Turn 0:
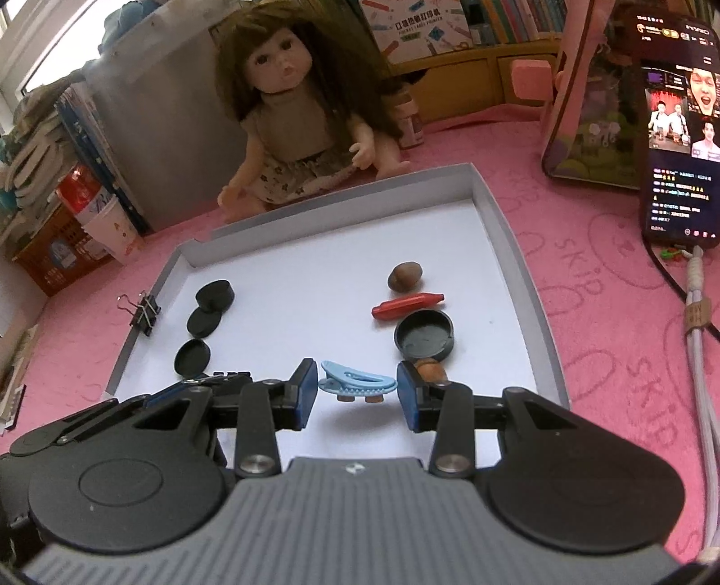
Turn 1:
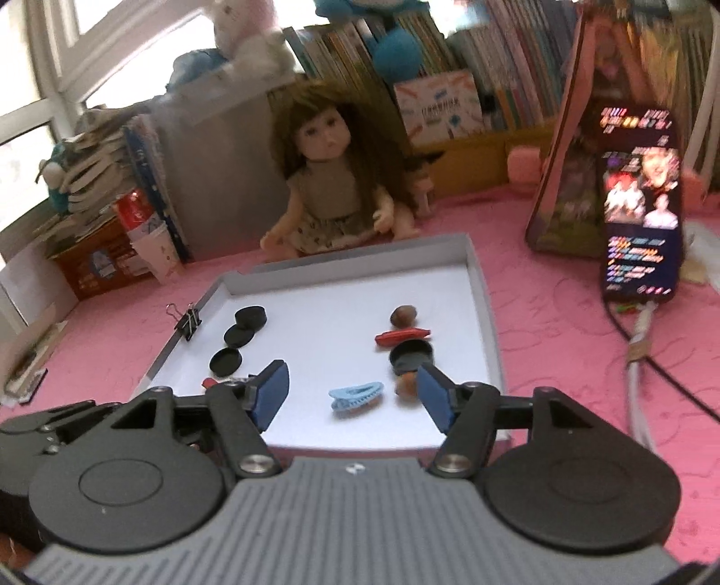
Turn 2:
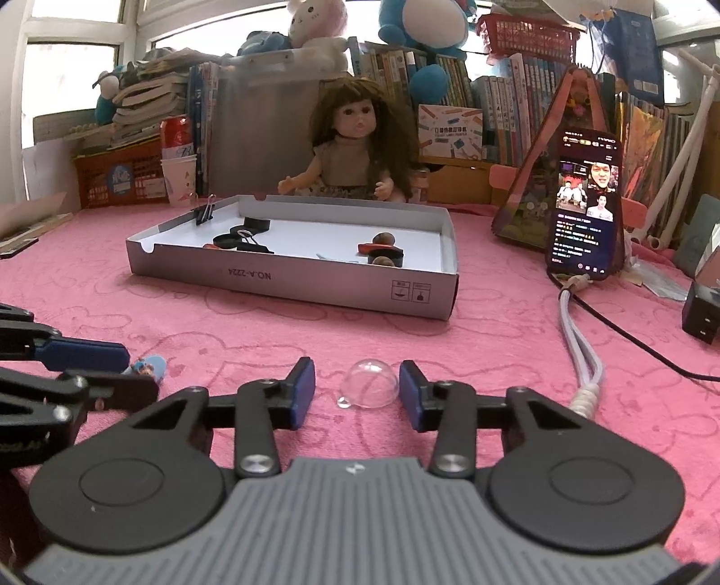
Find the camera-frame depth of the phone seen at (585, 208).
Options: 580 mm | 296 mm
296 mm
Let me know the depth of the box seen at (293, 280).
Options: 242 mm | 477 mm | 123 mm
242 mm
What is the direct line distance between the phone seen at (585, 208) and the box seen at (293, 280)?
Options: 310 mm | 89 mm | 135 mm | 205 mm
310 mm
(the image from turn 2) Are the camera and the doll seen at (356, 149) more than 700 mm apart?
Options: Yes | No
No
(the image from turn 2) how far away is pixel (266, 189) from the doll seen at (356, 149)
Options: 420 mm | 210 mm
210 mm
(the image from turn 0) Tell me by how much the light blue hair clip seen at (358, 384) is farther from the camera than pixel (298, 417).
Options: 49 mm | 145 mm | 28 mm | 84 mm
49 mm
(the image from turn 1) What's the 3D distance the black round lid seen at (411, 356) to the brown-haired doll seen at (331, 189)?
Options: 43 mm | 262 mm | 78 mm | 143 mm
262 mm
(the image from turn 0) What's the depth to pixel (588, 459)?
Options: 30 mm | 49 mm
49 mm
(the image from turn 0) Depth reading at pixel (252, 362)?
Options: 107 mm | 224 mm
224 mm
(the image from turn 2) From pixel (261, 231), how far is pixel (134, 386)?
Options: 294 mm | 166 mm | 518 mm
294 mm
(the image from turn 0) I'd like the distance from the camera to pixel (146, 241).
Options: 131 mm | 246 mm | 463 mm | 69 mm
463 mm
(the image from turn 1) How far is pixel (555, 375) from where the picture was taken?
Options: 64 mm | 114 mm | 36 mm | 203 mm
203 mm
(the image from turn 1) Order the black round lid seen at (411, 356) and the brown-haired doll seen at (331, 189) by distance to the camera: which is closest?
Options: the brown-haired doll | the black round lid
the black round lid
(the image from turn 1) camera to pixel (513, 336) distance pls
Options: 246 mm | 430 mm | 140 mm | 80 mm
246 mm
